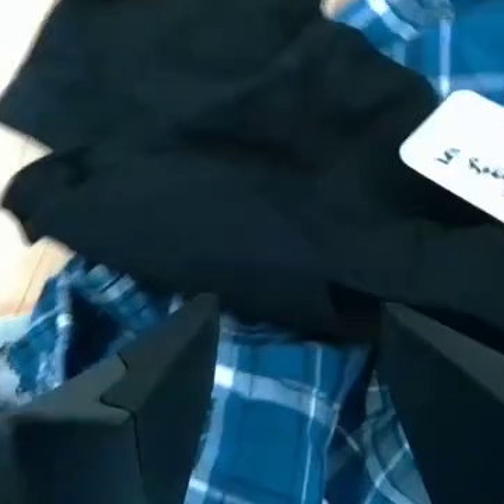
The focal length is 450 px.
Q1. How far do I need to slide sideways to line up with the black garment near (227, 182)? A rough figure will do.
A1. Looks like 2 centimetres to the left.

